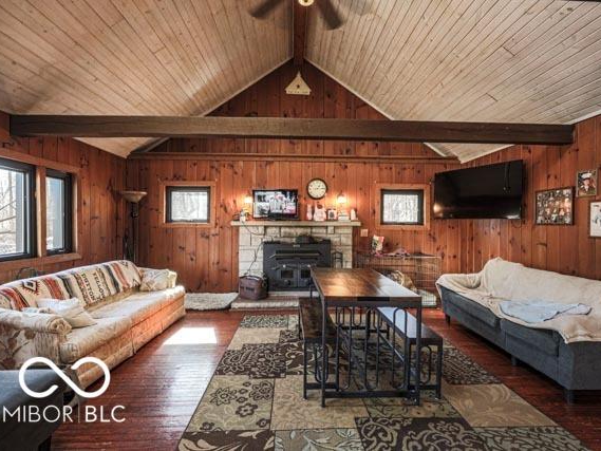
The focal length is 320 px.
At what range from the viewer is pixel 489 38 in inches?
115

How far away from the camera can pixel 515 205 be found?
13.2ft

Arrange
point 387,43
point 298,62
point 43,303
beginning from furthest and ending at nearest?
point 298,62
point 387,43
point 43,303

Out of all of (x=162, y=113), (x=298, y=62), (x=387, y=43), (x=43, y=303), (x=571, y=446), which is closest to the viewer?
(x=571, y=446)

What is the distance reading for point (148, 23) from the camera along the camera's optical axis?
3.08 meters

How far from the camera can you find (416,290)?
18.1 feet

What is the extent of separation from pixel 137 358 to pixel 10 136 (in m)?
2.63

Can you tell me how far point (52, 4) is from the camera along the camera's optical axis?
243cm

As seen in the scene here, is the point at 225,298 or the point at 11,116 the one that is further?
the point at 225,298

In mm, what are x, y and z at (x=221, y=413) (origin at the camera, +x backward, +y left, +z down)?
(-2299, 567, 1352)

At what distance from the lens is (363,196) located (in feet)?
19.1

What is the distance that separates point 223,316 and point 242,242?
1.44m

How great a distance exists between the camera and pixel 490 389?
8.53 ft

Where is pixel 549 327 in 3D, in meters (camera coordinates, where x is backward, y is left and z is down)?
(-2.51, -2.01, 0.83)

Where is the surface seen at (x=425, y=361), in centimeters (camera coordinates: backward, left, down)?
(-311, -124, 135)

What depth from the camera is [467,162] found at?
5.60 meters

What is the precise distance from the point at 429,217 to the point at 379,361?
11.5ft

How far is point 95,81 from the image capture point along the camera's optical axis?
3.43 metres

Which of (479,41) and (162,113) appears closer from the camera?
(479,41)

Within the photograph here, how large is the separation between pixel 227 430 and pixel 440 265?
485 centimetres

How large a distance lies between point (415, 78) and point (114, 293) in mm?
4664

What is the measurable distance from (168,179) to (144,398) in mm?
4047
